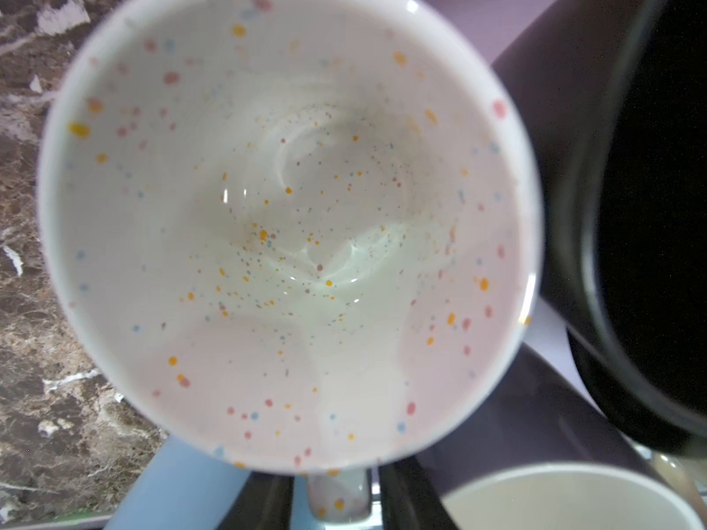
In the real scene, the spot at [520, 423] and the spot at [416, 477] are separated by 42 millimetres, point to point.
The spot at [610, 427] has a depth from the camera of 97 millimetres.
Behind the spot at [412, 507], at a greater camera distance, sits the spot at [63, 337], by 108 millimetres.
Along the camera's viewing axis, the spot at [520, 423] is 91 millimetres out.
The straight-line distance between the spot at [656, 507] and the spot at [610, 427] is 19 millimetres.
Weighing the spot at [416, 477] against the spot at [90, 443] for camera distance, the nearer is the spot at [416, 477].
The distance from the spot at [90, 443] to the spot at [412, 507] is 248 millimetres.
